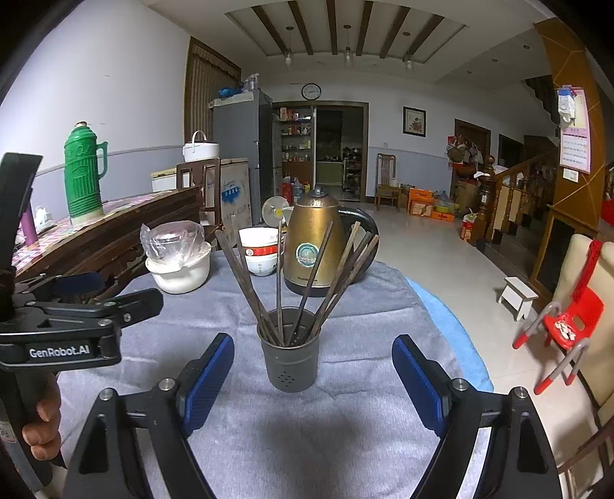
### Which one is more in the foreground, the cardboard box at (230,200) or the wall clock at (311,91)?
The cardboard box.

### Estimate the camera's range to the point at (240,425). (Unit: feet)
About 0.8 feet.

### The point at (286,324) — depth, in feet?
About 1.1 feet.

